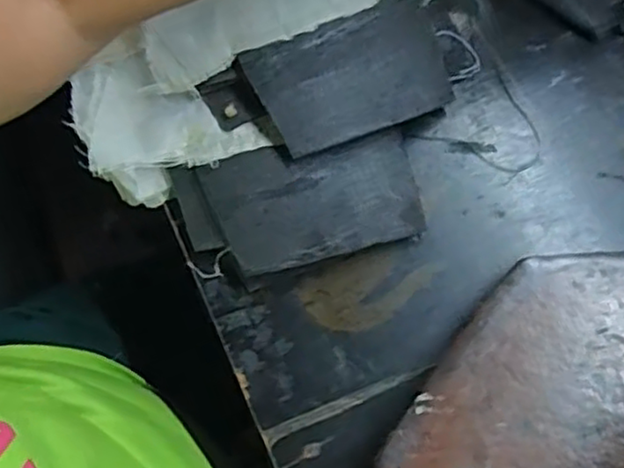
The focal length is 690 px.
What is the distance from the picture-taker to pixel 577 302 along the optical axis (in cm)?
34.8

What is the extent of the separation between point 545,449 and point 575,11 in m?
0.25

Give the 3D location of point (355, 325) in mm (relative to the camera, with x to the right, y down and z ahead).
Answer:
(23, 49, 372)

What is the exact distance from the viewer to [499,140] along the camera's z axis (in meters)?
0.39

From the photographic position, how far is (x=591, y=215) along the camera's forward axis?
14.94 inches

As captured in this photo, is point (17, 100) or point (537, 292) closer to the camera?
point (17, 100)

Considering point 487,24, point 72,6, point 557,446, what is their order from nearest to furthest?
point 72,6 < point 557,446 < point 487,24

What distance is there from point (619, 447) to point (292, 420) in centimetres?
15.6

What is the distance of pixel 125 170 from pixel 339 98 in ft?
0.39

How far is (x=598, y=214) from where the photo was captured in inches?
14.95

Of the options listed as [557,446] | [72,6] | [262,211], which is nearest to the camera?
[72,6]

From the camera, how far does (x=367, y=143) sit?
37.2 centimetres

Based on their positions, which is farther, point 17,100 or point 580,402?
point 580,402

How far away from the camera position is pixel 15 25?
0.27 m

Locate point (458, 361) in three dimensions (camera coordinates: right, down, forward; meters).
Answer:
(0.072, 0.063, 0.344)

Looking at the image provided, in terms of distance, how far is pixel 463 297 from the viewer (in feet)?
1.22

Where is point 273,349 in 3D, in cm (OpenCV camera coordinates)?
(-2.1, 6.2, 37.0)

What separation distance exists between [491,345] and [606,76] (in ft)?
0.57

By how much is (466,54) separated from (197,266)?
196 millimetres

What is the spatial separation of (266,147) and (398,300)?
10.8cm

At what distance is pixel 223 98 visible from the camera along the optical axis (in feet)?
1.22

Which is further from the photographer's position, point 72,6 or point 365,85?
point 365,85

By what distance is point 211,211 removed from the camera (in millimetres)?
369
